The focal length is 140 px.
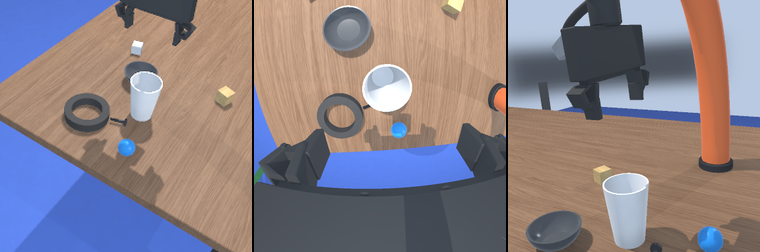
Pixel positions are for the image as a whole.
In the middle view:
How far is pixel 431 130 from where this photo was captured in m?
0.39

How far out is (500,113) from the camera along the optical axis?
37.2 cm

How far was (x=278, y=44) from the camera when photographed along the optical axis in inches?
9.47

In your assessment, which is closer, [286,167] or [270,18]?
[286,167]

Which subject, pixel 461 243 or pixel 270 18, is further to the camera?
pixel 270 18

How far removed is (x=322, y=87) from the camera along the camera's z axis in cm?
30.8

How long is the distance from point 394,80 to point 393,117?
0.10 meters

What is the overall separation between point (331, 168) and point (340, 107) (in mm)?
1510

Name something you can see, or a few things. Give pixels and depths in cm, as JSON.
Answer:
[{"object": "ball", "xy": [398, 130], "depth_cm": 33.7}, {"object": "cup", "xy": [386, 87], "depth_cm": 30.6}, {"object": "bowl", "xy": [346, 28], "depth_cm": 24.2}, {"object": "cube", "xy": [452, 5], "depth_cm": 19.4}]

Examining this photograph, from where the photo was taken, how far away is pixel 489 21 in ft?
0.74

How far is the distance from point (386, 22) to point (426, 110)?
23.5 centimetres

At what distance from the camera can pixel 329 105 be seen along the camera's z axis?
30.8 cm

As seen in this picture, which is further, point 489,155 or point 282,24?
point 282,24

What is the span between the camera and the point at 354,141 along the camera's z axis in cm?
39.1

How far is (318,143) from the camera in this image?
89 mm

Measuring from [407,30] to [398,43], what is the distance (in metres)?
0.04

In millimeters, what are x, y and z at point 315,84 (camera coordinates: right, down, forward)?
(-152, -97, 304)

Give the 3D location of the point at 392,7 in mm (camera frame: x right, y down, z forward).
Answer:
(25, -248, 226)
